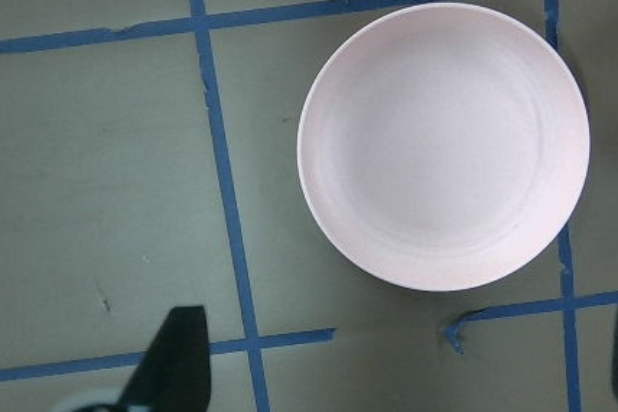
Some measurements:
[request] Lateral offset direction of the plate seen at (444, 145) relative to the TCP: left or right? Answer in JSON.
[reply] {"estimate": "right"}
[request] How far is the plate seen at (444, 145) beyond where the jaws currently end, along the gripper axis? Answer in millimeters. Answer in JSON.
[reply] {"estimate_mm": 324}
